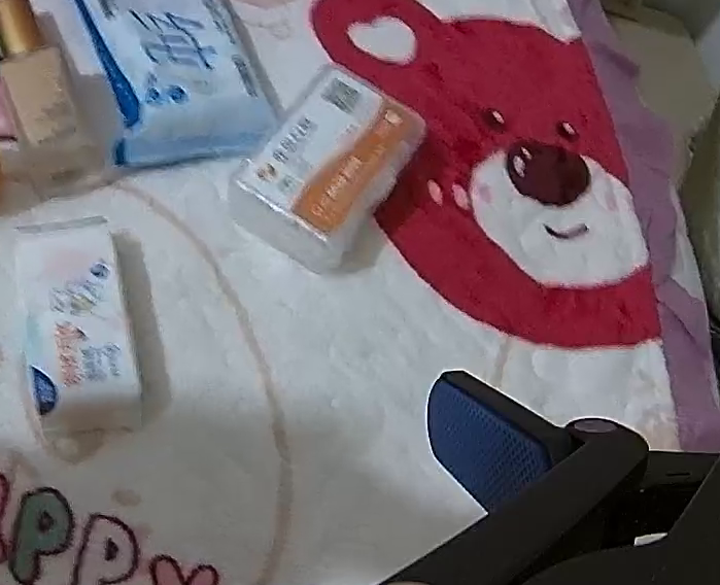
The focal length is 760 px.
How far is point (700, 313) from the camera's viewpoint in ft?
1.33

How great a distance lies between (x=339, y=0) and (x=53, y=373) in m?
0.27

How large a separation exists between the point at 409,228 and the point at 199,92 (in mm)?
120

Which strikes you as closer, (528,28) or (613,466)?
(613,466)

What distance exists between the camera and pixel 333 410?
32.9 cm

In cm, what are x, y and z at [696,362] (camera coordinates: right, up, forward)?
(18.8, -4.1, 39.6)

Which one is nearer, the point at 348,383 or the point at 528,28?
the point at 348,383

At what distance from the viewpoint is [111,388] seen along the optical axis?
28.4 centimetres

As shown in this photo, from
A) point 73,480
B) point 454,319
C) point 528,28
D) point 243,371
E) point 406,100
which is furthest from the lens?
point 528,28

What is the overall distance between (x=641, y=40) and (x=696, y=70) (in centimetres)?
9.4

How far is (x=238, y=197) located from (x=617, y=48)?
0.949 feet

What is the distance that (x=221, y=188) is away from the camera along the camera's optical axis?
14.10 inches

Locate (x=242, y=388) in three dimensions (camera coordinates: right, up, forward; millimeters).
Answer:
(-48, -41, 320)

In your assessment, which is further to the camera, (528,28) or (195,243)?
(528,28)

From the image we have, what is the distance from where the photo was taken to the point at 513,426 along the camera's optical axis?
0.11 m

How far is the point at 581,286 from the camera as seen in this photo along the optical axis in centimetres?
39.0

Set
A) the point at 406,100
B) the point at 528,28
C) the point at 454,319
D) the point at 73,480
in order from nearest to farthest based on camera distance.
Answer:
the point at 73,480 → the point at 454,319 → the point at 406,100 → the point at 528,28

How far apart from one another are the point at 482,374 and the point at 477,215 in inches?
3.25

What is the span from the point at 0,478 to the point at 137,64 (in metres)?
0.20

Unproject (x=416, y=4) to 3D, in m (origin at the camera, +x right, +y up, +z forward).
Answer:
(0.038, 0.168, 0.434)

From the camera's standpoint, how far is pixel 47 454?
28.4 centimetres

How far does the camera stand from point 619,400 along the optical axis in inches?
14.60

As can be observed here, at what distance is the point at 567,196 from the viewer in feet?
1.34
